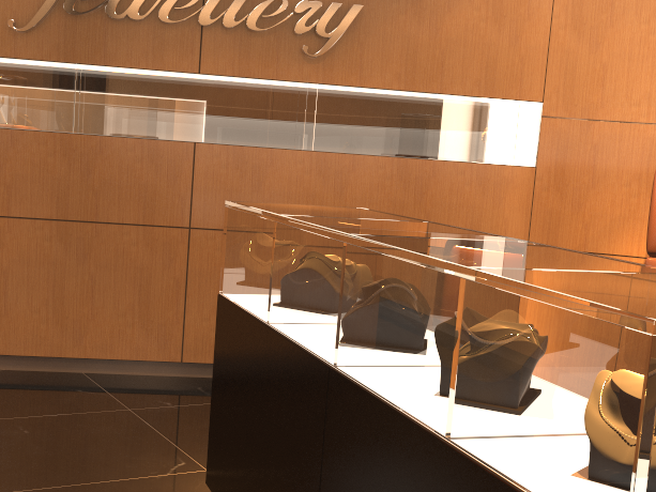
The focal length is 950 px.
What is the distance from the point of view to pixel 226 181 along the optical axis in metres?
5.71

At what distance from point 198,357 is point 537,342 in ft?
14.0

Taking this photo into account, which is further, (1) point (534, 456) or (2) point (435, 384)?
(2) point (435, 384)

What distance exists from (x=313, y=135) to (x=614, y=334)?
4359 mm

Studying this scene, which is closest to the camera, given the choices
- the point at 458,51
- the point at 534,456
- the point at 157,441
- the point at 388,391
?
the point at 534,456

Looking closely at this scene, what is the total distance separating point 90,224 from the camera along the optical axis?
559cm

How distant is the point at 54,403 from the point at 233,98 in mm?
2058

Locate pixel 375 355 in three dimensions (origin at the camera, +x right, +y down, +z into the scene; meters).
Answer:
(0.12, 0.27, 2.38)

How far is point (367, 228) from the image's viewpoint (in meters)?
2.85

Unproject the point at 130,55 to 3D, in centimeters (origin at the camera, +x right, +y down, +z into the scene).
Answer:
(-116, -112, 553)

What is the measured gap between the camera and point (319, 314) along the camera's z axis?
275 centimetres

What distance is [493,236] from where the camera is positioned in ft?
9.51

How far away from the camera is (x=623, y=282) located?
6.30ft

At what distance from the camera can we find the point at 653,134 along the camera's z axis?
600cm

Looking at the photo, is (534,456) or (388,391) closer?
(534,456)

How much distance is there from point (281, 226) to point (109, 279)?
111 inches

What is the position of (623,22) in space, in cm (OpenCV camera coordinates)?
(182, -137, 598)

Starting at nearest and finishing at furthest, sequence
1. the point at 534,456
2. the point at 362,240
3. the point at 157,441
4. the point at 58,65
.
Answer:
the point at 534,456
the point at 362,240
the point at 157,441
the point at 58,65

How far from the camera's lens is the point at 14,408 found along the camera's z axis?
488 cm

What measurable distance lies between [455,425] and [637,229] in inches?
174

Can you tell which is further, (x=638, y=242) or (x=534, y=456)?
(x=638, y=242)

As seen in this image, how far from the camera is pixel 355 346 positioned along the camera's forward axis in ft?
8.19

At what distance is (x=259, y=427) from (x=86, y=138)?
2.89 meters
